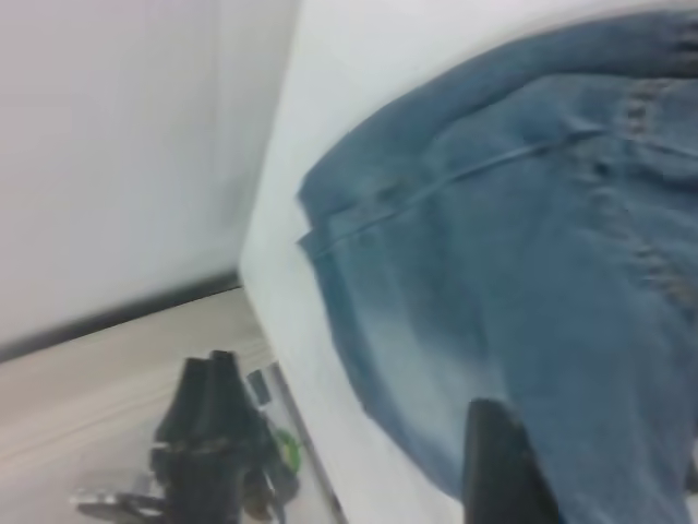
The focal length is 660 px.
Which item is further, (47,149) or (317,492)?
(317,492)

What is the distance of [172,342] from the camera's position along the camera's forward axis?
1.016 meters

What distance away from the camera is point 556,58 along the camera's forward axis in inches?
10.96

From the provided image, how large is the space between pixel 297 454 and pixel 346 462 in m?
1.003

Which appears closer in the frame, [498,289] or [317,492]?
[498,289]

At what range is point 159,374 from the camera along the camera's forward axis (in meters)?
0.995

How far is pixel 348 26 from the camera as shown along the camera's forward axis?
40.4cm

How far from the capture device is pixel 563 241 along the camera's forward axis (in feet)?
0.968

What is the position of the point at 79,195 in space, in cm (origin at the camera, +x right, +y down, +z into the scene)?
(-23.8, -6.5, 60.4)

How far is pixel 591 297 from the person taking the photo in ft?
0.938

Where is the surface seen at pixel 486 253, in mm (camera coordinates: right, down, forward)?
(75, -7, 344)

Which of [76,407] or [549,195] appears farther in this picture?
[76,407]

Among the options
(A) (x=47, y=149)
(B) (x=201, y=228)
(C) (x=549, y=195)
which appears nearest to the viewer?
(C) (x=549, y=195)

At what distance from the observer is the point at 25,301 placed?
0.805 meters

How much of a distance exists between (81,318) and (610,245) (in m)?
0.840

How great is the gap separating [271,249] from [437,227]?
0.409 m

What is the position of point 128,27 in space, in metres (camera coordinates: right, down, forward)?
(-0.134, -0.150, 0.419)

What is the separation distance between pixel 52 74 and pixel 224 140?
7.75 inches

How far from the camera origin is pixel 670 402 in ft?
0.852

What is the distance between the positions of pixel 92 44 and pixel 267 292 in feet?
1.570

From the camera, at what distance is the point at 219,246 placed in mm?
898

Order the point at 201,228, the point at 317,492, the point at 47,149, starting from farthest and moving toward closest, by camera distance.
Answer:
the point at 317,492, the point at 201,228, the point at 47,149

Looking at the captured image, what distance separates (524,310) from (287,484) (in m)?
2.001
